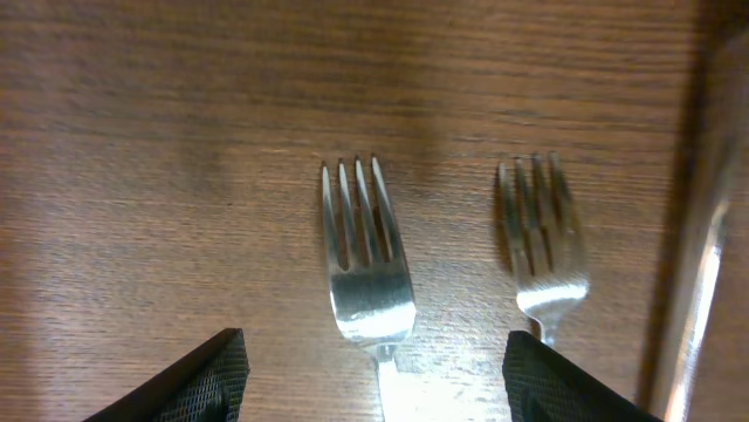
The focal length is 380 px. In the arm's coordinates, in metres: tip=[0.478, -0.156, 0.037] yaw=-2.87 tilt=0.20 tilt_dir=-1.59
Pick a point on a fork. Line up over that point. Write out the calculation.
Fork: pixel (370, 286)
Going straight down, the gripper lands at: (366, 301)
Gap right in the image: about 0.001 m
Gap up in the image: about 0.005 m
Image right, in the arm's axes = (cos(yaw), sin(yaw)) = (cos(-2.87), sin(-2.87)) = (-0.963, -0.268)
Image up, in the arm's axes = (-sin(yaw), cos(yaw)) = (0.268, -0.963)
Move = gap right * image right + gap up * image up = 0.001 * (-0.963, -0.268) + 0.005 * (0.268, -0.963) = (0.000, -0.005) m
Target = tip + move = (0.478, -0.156) + (0.000, -0.005) = (0.478, -0.161) m
Length of the move = sqrt(0.000^2 + (-0.005)^2) = 0.005 m
Lined up to begin with (within 0.02 m)? 0.005 < 0.02, so yes
